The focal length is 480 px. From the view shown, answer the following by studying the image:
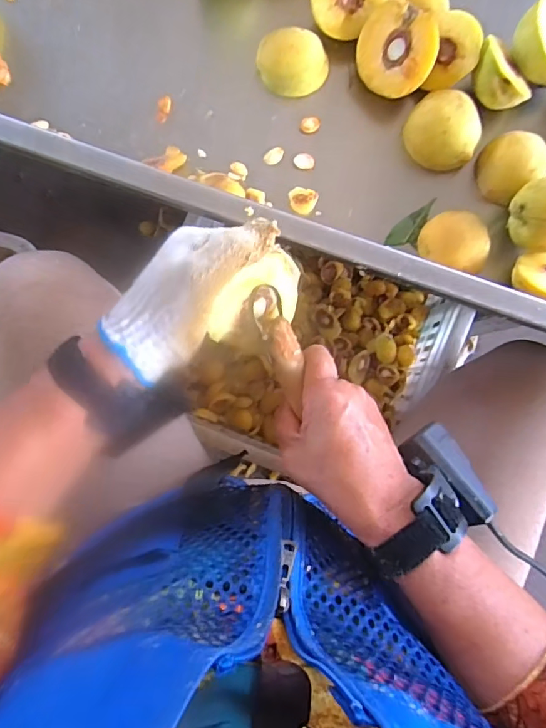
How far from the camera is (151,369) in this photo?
298mm

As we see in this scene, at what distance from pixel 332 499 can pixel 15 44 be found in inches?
18.47

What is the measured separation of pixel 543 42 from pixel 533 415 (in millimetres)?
314

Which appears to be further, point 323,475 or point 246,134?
point 246,134

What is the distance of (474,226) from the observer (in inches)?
16.44

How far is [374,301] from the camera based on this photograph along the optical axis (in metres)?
0.688

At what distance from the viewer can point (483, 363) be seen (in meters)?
0.465

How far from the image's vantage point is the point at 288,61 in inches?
16.67

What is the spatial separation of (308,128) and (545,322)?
0.871ft

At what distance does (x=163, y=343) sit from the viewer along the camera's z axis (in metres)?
0.287

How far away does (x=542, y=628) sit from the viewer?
0.274m

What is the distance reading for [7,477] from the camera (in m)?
0.268

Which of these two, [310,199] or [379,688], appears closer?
[379,688]

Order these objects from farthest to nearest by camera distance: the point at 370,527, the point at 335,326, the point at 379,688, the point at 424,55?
the point at 335,326, the point at 424,55, the point at 370,527, the point at 379,688

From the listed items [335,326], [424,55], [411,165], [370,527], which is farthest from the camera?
[335,326]

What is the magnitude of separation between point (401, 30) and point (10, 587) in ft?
1.637

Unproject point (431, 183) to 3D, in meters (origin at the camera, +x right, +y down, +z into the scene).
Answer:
(0.149, -0.169, 0.453)

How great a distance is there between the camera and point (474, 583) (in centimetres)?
27.1

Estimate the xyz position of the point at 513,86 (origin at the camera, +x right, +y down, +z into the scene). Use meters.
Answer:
(0.203, -0.234, 0.406)

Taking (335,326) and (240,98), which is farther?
(335,326)

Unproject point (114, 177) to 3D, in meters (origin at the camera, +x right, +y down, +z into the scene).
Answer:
(-0.123, -0.144, 0.372)

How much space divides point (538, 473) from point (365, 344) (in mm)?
282

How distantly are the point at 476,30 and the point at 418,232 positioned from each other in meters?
0.168
